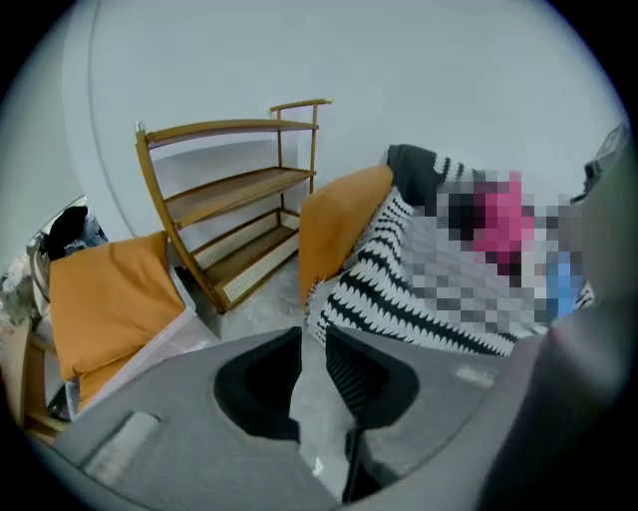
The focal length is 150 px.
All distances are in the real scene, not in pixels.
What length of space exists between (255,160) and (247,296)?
0.775m

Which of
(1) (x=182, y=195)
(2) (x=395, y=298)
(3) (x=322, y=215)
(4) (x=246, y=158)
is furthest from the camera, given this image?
(4) (x=246, y=158)

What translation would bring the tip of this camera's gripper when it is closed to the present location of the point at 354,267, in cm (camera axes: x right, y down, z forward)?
(6.6, -2.6, 19.7)

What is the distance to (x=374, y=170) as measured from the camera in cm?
46.6

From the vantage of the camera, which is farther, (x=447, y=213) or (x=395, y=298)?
(x=447, y=213)

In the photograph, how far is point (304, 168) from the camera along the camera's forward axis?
917 millimetres

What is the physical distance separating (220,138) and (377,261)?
34.31 inches

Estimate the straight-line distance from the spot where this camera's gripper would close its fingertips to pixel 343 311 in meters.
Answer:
0.216

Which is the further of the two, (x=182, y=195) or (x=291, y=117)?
(x=291, y=117)

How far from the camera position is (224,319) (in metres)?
0.581

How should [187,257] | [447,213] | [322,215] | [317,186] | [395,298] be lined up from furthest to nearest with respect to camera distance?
[317,186]
[447,213]
[187,257]
[395,298]
[322,215]

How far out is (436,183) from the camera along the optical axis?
1.738 ft

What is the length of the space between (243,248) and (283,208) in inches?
15.62

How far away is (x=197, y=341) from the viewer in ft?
1.309

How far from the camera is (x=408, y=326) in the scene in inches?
10.09

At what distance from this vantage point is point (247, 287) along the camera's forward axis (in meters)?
0.646

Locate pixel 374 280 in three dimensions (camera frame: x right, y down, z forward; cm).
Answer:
(11.3, 5.4, 29.4)

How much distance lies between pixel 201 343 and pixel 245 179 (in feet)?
2.404

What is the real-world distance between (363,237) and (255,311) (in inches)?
22.55

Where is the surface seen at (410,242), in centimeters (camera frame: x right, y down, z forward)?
(28.5, -3.9, 42.8)

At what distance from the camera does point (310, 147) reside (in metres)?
0.812

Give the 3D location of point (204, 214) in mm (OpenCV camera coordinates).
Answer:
(-321, -114, 357)

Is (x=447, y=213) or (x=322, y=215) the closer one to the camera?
(x=322, y=215)

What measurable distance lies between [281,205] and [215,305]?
2.522 ft

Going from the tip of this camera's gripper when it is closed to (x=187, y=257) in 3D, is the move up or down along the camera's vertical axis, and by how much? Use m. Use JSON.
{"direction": "up", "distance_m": 0.043}

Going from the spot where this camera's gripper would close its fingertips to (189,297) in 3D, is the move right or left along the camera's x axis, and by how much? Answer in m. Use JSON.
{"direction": "left", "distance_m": 0.381}

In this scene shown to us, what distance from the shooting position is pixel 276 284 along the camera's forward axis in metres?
0.760
